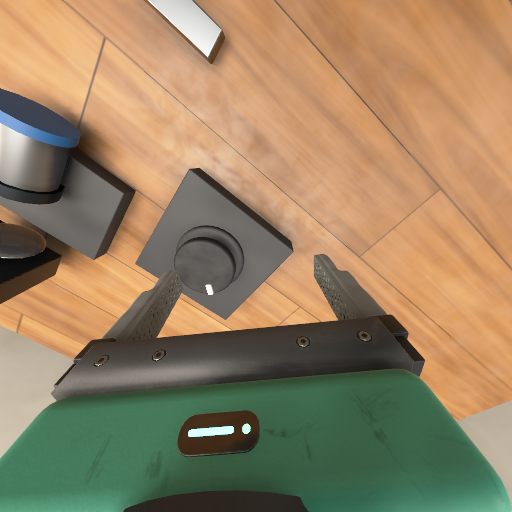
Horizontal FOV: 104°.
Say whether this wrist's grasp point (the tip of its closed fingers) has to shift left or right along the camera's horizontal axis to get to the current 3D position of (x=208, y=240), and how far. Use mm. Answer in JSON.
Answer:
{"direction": "left", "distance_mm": 54}

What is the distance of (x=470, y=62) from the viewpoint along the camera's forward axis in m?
0.220

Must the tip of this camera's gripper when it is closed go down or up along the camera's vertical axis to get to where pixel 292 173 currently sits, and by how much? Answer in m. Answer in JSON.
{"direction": "up", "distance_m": 0.131}

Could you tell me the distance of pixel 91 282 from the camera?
391 mm

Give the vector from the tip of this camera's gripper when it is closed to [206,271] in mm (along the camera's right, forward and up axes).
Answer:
(-61, 110, -8)

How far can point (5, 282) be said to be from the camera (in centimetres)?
26.1

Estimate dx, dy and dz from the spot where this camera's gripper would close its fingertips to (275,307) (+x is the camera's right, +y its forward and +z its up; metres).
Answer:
(0.046, 0.224, -0.087)

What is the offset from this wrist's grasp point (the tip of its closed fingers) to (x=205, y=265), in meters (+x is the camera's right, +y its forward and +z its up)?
(-0.061, 0.106, 0.001)

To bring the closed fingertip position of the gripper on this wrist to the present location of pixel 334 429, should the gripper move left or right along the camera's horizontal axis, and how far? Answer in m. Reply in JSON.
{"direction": "right", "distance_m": 0.026}

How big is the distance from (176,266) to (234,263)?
8.1cm

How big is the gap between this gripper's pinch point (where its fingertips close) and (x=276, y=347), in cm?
10.0

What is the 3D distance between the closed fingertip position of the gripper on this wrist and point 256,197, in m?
0.170

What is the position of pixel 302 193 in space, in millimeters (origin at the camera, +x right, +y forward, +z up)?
(69, 292, 92)

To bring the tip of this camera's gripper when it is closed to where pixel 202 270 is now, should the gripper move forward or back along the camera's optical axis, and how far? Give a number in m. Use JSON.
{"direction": "forward", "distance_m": 0.109}

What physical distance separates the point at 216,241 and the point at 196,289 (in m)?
0.081

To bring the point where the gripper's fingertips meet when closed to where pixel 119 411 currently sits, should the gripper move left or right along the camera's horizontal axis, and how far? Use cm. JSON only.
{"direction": "left", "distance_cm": 2.9}

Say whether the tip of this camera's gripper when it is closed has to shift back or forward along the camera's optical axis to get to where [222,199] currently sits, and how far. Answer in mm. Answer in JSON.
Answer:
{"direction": "forward", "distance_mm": 100}

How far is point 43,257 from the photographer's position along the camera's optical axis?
1.019ft

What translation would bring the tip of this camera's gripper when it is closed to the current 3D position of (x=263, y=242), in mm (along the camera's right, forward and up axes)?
(19, 123, 33)

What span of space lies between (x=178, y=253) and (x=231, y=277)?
0.078 metres
